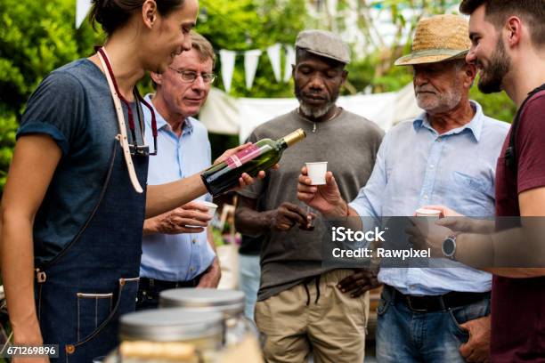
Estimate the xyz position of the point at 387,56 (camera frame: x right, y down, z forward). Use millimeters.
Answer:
(2334, -2533, 14430)

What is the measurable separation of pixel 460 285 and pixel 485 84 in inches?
39.2

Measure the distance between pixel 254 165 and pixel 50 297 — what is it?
1114mm

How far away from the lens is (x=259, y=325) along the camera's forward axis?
4125 mm

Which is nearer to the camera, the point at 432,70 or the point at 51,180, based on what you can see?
the point at 51,180

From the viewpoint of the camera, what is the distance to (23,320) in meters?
2.20

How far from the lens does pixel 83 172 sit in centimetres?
234

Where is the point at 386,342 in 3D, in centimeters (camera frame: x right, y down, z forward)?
(56, 79, 349)

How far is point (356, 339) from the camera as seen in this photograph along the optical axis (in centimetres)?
413

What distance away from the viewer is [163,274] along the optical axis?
3512mm

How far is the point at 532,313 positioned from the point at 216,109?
883 centimetres

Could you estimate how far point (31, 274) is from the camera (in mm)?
2230

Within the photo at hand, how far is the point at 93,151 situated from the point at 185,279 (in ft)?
4.52

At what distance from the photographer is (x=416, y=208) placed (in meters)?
3.40

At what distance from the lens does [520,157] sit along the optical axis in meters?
2.41

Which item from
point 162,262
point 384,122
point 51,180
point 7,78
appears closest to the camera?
point 51,180

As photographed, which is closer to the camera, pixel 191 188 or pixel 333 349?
pixel 191 188

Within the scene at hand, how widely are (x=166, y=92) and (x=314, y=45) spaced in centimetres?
95

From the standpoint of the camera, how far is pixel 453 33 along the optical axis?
3.62 meters

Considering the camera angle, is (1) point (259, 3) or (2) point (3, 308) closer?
(2) point (3, 308)

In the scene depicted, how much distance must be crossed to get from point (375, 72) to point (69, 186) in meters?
13.4

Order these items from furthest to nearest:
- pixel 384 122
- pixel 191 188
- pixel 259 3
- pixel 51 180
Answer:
pixel 259 3
pixel 384 122
pixel 191 188
pixel 51 180

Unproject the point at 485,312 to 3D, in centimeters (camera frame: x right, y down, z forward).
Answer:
(98, 60, 328)
